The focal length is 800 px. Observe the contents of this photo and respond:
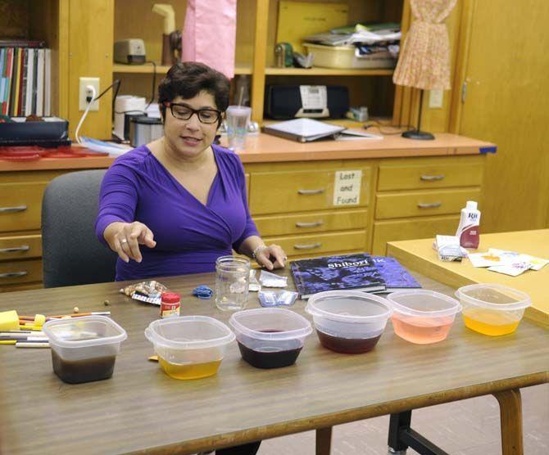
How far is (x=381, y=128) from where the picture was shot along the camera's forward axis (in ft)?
13.3

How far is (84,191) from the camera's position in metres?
2.25

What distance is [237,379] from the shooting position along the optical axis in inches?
56.4

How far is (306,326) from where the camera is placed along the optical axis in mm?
1531

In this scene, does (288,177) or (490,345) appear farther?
(288,177)

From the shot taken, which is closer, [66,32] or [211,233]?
[211,233]

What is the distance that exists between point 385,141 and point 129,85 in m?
1.23

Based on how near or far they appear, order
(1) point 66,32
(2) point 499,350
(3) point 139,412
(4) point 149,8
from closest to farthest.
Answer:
(3) point 139,412 → (2) point 499,350 → (1) point 66,32 → (4) point 149,8

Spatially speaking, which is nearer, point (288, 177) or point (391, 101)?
point (288, 177)

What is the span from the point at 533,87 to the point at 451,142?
0.76m

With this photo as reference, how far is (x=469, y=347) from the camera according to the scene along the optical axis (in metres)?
1.64

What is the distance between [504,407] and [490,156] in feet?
9.38

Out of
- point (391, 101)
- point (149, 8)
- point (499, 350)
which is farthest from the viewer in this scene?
point (391, 101)

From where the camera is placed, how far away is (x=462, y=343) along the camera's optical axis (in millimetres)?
1664

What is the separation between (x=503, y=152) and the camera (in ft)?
14.1

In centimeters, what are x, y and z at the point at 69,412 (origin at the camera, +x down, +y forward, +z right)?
(30, 127, -33)

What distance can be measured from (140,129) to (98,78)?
321mm

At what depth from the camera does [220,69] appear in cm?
344

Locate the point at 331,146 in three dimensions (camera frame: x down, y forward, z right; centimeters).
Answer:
(-35, 348, 25)

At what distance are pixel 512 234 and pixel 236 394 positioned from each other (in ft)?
4.59

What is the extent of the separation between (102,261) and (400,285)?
0.86 m

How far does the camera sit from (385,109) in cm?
447

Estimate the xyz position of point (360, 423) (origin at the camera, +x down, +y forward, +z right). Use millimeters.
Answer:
(654, 2664, 285)
